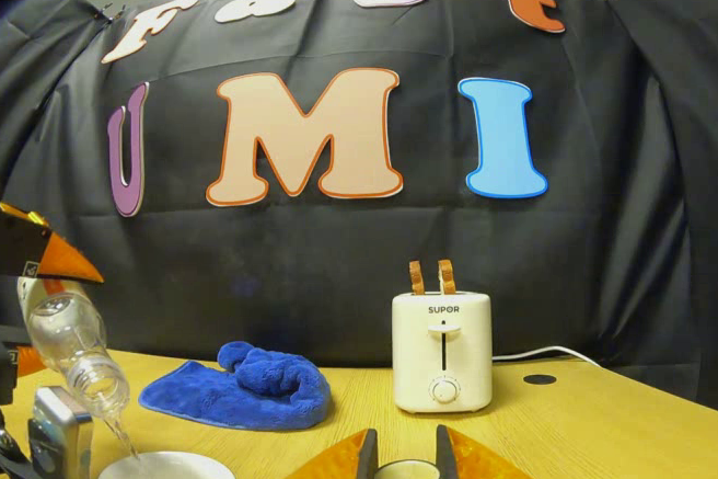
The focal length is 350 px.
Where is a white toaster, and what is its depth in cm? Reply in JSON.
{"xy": [441, 323], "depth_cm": 45.1}
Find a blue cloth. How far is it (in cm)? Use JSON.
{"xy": [266, 395], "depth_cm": 46.7}
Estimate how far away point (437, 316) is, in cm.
45.2
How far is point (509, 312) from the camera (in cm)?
69.8
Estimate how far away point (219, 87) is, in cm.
60.9
